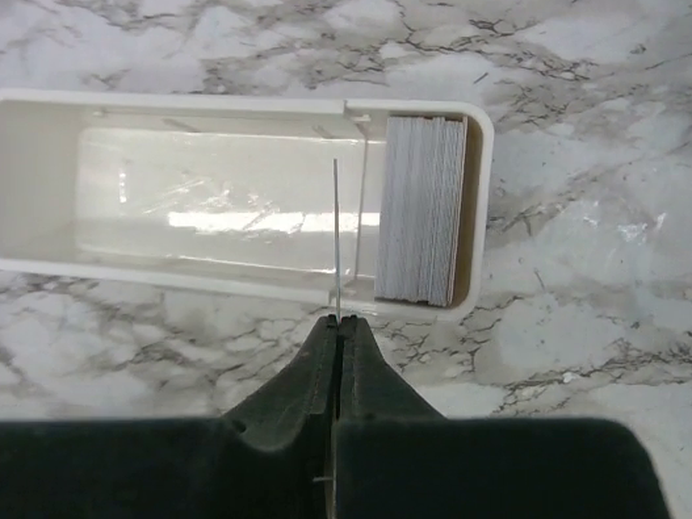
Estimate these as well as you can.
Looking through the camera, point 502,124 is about 282 millimetres away.
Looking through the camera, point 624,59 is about 265 millimetres away.
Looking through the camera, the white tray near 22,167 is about 305 millimetres away.
